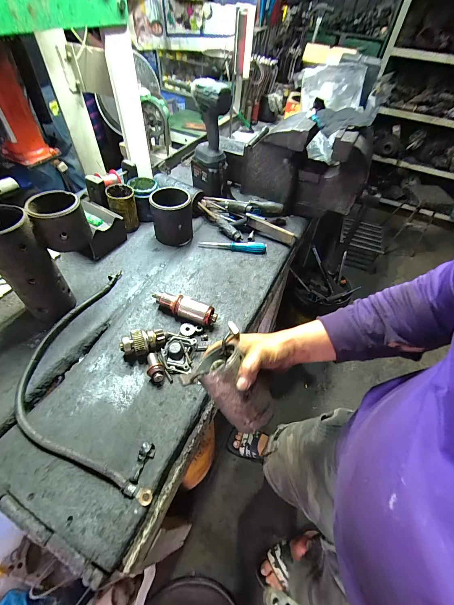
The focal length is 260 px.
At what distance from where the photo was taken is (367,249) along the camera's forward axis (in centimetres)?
188.3

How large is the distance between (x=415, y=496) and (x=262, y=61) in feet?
4.64

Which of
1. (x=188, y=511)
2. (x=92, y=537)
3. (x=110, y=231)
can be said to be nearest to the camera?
(x=92, y=537)

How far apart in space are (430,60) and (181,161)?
2061 millimetres

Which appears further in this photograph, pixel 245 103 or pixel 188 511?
pixel 245 103

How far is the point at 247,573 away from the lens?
95.7 centimetres

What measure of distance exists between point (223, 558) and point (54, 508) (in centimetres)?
91.0

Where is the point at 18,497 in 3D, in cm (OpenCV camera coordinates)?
(-31.2, 29.2, 39.2)

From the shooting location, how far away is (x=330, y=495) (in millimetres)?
434

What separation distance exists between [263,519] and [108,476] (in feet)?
2.87

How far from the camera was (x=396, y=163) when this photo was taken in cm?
223.2

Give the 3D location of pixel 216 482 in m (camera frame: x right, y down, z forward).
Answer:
(-0.043, 0.752, 1.097)

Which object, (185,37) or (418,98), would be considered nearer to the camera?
(185,37)

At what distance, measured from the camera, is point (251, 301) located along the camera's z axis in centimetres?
67.0

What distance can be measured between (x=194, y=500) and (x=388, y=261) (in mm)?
2029

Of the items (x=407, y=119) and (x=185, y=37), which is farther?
(x=407, y=119)

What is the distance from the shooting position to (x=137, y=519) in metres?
0.39

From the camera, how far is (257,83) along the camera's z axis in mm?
1064

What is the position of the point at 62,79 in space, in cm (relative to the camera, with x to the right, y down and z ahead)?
(-60.3, -81.8, 96.0)

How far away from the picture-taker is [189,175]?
3.395ft

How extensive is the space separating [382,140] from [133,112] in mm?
2070

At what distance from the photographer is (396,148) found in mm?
2181

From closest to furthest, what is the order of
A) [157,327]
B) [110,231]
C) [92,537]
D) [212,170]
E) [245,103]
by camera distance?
[92,537], [157,327], [110,231], [212,170], [245,103]
